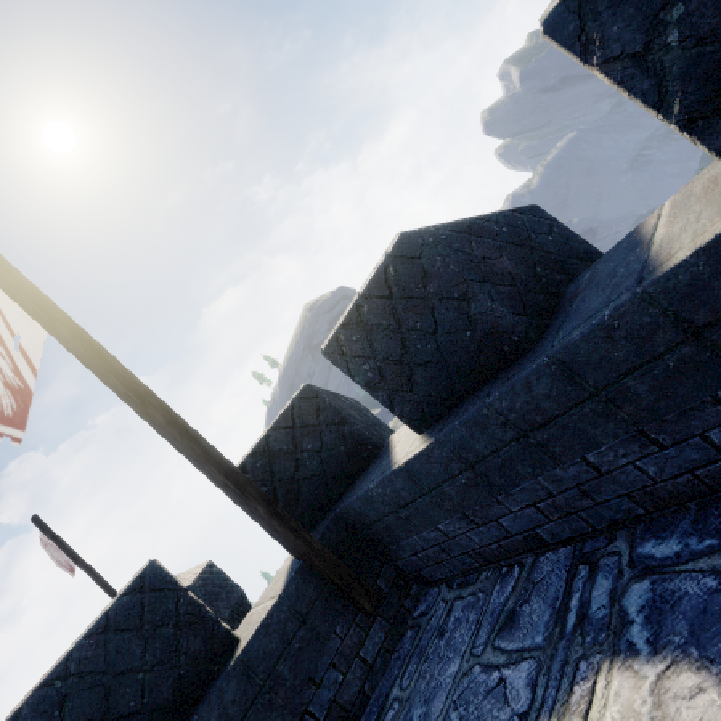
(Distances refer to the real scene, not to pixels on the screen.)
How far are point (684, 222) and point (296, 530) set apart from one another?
3535 mm

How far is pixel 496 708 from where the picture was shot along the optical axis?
288cm

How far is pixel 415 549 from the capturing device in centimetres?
442

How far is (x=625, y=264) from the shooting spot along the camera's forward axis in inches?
102

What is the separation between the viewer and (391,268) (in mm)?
3092

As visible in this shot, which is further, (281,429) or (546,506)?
(281,429)

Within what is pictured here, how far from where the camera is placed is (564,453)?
2.93 metres

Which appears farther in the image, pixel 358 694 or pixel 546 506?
pixel 358 694

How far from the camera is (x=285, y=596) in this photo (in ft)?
13.9

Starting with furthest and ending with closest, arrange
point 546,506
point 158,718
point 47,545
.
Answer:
point 47,545
point 158,718
point 546,506

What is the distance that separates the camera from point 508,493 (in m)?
3.38

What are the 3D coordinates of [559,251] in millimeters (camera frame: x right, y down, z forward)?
(1283, -725, 3462)

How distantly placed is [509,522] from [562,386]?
4.24 feet

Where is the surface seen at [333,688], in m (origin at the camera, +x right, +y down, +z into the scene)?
(-0.23, 2.49, 4.07)

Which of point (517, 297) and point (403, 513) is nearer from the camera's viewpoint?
point (517, 297)

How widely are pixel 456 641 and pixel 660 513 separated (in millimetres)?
1662

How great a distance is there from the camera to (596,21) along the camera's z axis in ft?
6.31

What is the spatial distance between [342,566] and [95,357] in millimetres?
2832

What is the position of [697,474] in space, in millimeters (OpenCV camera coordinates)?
(1559, 521, 2600)

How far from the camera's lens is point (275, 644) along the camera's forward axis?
4026mm

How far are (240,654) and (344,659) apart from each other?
84cm

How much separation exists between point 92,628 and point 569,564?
338 cm

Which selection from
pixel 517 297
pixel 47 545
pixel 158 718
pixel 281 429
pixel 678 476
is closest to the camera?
pixel 678 476
